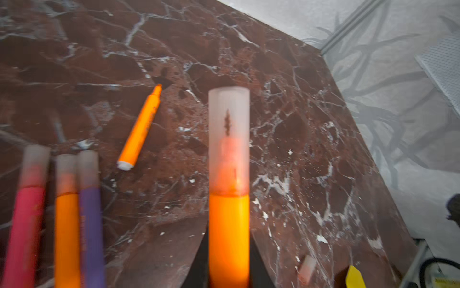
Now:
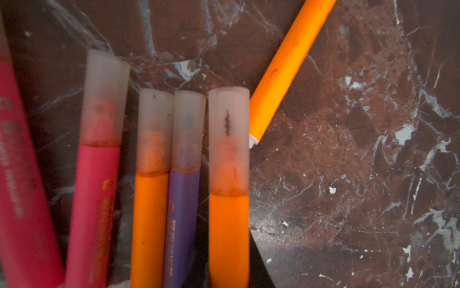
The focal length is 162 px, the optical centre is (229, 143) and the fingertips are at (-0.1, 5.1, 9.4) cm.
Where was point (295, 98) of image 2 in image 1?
[153, 142]
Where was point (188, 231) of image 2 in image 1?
[95, 220]
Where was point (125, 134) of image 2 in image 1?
[47, 183]
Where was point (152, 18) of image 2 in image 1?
[62, 127]
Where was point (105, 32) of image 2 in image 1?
[34, 137]
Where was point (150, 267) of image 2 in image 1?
[69, 247]
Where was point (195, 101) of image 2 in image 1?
[91, 155]
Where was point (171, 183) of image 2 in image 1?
[80, 197]
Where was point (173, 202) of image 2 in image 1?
[82, 206]
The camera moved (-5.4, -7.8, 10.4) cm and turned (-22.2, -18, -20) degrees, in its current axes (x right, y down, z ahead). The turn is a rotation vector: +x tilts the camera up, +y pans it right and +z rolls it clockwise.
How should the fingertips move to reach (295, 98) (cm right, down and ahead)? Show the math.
Same point in image 1: (153, 142)
Lens distortion: small
Without the rotation = (153, 142) rotated by (22.2, 18, 20) degrees = (220, 61)
Disparity in x = 220 − 295 = -75 px
Pixels from centre = 220 − 229 = -9 px
Depth = (focal length × move right − pixels from centre × move ahead) / disparity = (162 × (-5.4) − (-9) × 10.4) / (-75) = (-874.8 − (-93.6)) / (-75) = -781.2 / (-75) = 10.4 cm
Right of the camera ≈ 4.3 cm
Down from the camera ≈ -2.7 cm
From the fingertips = (right, down, depth) − fingertips = (4.3, -2.7, 10.4) − (-0.1, 5.1, 9.4) = (4.4, -7.8, 1.0) cm
Would closing now pinch that exact spot? no
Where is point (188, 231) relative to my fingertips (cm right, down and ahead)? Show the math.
Same point in image 1: (95, 220)
Lens distortion: small
Without the rotation = (95, 220) rotated by (22.2, 18, 20) degrees = (164, 115)
Disparity in y = 115 − 231 = -116 px
Pixels from centre = 115 − 143 = -28 px
Depth = (focal length × move down − pixels from centre × move ahead) / disparity = (162 × (-7.8) − (-28) × 10.4) / (-116) = (-1263.6 − (-291.2)) / (-116) = -972.4 / (-116) = 8.4 cm
Right of the camera ≈ -2.1 cm
Down from the camera ≈ 4.2 cm
From the fingertips = (right, down, depth) − fingertips = (-2.1, 4.2, 8.4) − (-0.1, 5.1, 9.4) = (-2.0, -0.9, -1.0) cm
Would closing now pinch that exact spot? maybe
